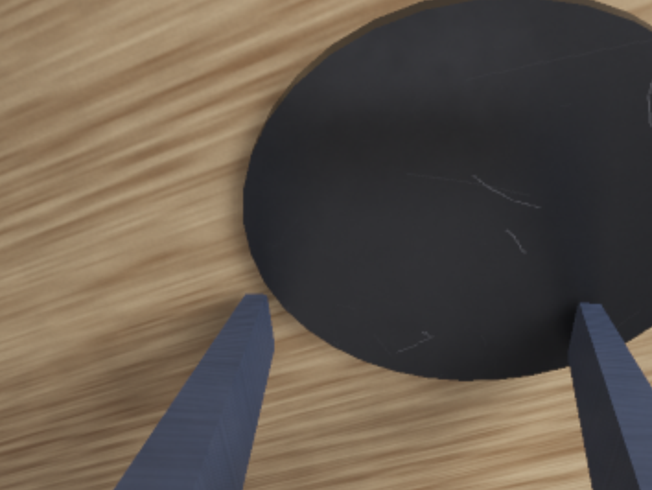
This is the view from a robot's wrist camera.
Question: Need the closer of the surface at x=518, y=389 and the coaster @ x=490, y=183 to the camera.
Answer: Between the surface at x=518, y=389 and the coaster @ x=490, y=183, the one that comes first in depth is the coaster @ x=490, y=183.

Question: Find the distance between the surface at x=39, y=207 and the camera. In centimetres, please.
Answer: The photo places the surface at x=39, y=207 at a depth of 14.2 centimeters.

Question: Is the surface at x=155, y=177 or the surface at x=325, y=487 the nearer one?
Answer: From the camera's viewpoint, the closer of the surface at x=155, y=177 and the surface at x=325, y=487 is the surface at x=155, y=177.

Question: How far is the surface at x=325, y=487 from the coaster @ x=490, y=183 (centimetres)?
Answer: The estimated distance from the coaster @ x=490, y=183 to the surface at x=325, y=487 is 13.2 centimeters.

